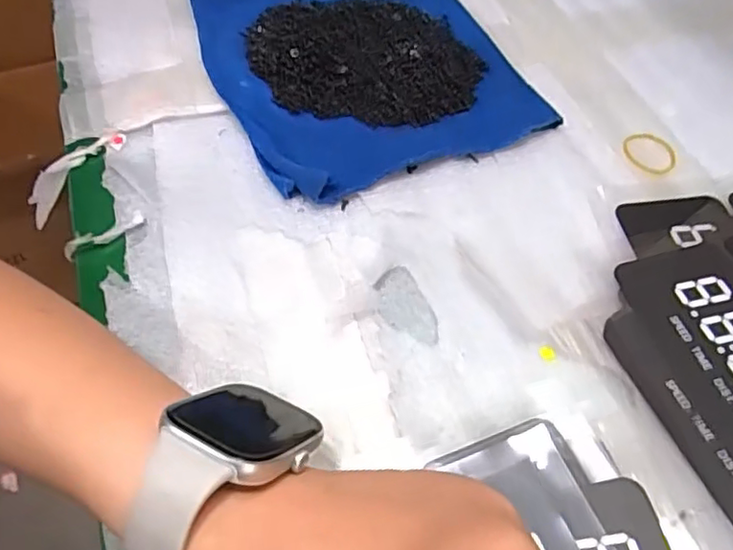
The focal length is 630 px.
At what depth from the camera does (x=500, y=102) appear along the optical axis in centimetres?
35.4

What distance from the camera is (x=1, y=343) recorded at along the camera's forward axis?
22.5cm

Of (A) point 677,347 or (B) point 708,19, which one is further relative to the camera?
(B) point 708,19

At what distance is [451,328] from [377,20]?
22.2 cm

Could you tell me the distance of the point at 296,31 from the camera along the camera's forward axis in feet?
1.218

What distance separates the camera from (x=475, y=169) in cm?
33.0

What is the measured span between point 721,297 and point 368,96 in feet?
0.677

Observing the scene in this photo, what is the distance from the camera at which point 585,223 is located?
0.995 feet

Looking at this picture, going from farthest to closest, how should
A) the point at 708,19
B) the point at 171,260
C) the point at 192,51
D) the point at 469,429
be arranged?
the point at 708,19 > the point at 192,51 > the point at 171,260 > the point at 469,429

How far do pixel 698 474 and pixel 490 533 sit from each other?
0.401ft

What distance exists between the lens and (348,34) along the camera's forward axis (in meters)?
0.384

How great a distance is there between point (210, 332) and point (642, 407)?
18.0 centimetres

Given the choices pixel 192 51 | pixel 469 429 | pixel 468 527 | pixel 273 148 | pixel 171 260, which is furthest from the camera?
pixel 192 51

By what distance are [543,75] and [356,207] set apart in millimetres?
150

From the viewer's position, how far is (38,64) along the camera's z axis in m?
1.152

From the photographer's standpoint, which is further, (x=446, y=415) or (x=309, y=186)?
(x=309, y=186)

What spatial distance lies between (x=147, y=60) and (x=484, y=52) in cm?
20.5

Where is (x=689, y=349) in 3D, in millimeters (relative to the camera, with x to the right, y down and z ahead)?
(137, 32, 266)

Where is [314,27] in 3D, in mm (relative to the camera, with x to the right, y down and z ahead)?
(-32, -151, 381)

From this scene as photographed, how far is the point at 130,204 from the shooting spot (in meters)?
0.318

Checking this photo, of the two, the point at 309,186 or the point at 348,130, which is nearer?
the point at 309,186

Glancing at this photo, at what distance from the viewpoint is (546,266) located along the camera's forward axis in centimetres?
28.9

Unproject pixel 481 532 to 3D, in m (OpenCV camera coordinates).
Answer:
(0.030, 0.066, 0.161)
